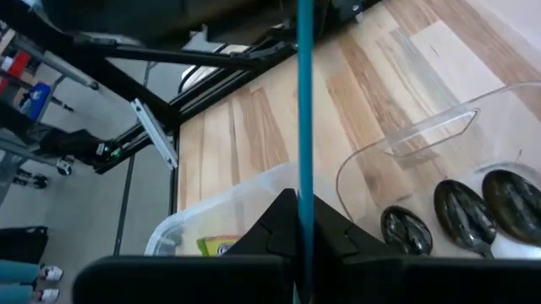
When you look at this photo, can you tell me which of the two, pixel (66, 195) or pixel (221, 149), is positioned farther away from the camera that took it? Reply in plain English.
Measured from the camera, the farther of pixel (66, 195) and pixel (221, 149) is pixel (66, 195).
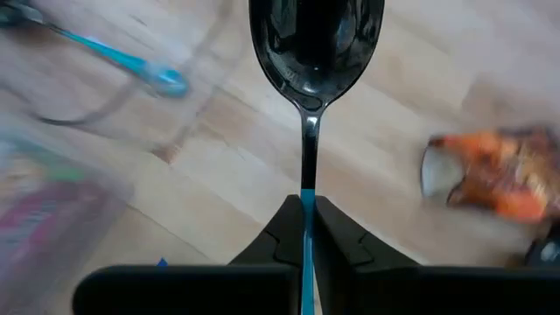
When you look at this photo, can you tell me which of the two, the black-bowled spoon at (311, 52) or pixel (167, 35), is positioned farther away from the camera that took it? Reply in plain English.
Measured from the camera, the farther of the black-bowled spoon at (311, 52) and pixel (167, 35) is pixel (167, 35).
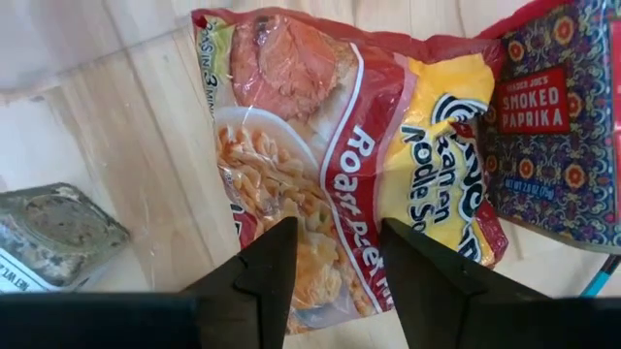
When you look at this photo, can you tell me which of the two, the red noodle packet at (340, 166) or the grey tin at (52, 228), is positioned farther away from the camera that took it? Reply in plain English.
Measured from the camera, the farther of the red noodle packet at (340, 166) and the grey tin at (52, 228) is the grey tin.
